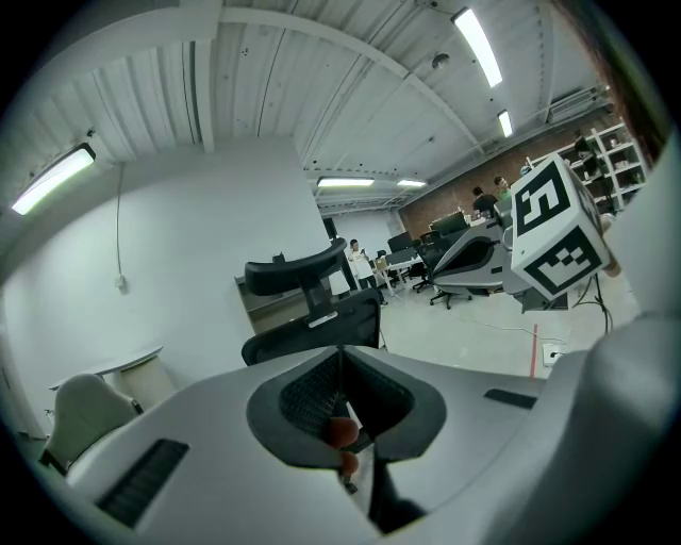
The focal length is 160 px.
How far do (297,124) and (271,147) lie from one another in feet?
1.454

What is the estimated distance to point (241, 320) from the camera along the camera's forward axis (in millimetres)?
1093

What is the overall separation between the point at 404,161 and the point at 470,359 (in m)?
3.908

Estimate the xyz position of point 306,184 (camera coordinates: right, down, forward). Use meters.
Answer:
(-0.367, -0.954, 1.619)

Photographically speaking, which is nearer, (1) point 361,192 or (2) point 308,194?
(2) point 308,194

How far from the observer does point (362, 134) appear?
6.625 ft

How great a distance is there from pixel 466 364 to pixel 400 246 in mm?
2613

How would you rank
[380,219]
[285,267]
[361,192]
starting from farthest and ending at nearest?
[380,219]
[361,192]
[285,267]

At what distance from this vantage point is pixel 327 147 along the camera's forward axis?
6.887 feet

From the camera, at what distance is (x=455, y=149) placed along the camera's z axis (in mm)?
2893

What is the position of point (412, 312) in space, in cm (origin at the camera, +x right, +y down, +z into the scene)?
(118.9, 68.0, 248.5)

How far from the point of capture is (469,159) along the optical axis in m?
3.353

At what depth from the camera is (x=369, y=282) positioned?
361.8 cm

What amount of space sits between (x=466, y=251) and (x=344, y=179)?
8.799 feet

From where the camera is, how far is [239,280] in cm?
109.0

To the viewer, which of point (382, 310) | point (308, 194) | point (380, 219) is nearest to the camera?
point (308, 194)

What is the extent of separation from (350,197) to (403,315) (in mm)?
3117

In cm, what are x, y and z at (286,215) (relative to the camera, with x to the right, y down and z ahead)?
(-51.3, -53.6, 144.9)

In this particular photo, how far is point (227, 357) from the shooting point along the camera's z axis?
3.220ft

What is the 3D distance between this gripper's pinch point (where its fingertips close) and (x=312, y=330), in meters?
0.379

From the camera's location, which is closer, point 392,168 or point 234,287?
point 234,287

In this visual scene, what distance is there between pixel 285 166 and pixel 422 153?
321.8 centimetres

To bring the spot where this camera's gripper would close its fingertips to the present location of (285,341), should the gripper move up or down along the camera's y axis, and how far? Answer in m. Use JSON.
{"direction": "down", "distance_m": 0.150}

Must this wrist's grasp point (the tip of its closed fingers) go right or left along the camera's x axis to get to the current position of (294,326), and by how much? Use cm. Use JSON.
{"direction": "left", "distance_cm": 14.0}

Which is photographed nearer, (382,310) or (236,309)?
(236,309)

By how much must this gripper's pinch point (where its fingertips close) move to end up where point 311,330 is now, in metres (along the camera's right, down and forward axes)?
(-0.094, 0.121, 0.343)

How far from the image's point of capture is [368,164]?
2.916m
